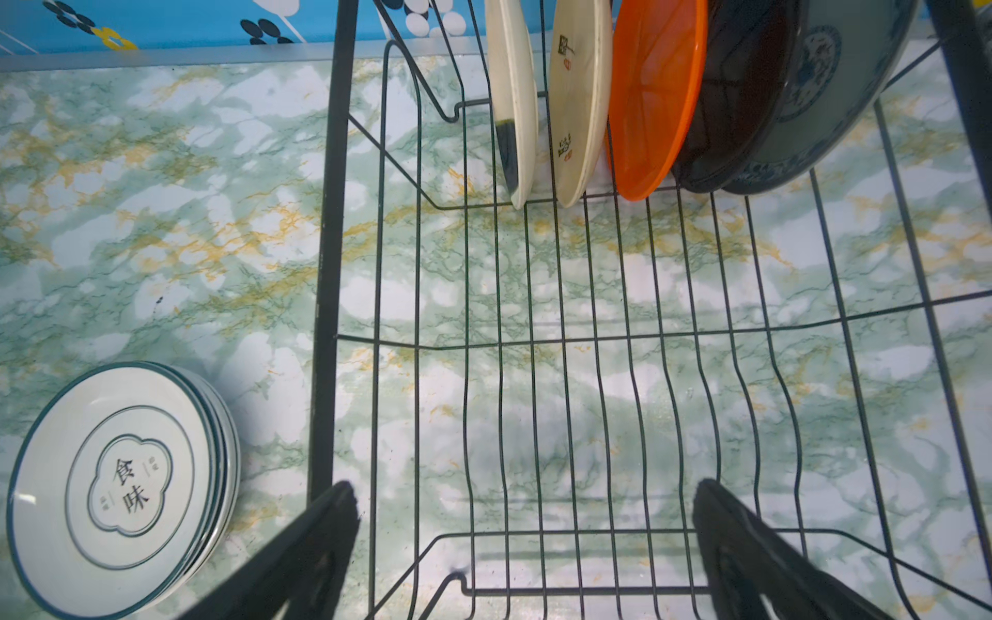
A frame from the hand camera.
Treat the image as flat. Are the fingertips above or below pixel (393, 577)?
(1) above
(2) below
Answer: (1)
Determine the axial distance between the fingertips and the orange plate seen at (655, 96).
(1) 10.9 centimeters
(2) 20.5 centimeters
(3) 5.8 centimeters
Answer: (2)
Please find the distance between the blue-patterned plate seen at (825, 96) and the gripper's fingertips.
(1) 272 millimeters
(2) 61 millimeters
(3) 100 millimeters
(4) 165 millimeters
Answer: (1)
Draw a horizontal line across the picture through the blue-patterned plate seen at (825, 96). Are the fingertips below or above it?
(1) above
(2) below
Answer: (2)
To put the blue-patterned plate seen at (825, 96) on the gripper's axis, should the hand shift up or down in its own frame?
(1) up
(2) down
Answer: (1)
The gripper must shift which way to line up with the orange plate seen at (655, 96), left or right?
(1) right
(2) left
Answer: (1)
